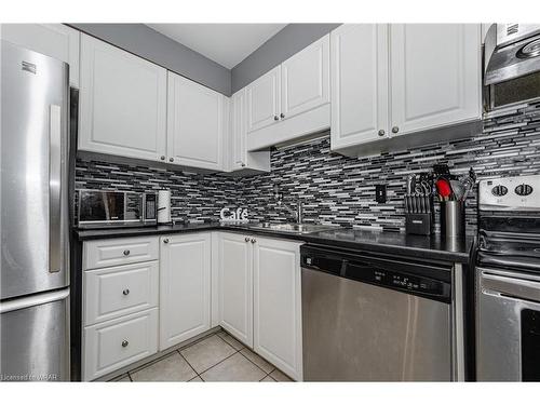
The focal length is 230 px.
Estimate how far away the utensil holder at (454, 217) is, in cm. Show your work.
Edges: (452, 200), (453, 238)
True size ≈ 19.9 cm
Apparent size = √((453 − 452)² + (238 − 200)²) = 38 px
Distance from the camera = focal length × true size / apparent size = 230 × 19.9 / 38 = 120.4 cm
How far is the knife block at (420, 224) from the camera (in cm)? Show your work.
Edges: (404, 224), (433, 224)
True size ≈ 15.7 cm
Apparent size = 433 − 404 = 29 px
Distance from the camera = focal length × true size / apparent size = 230 × 15.7 / 29 = 124.5 cm
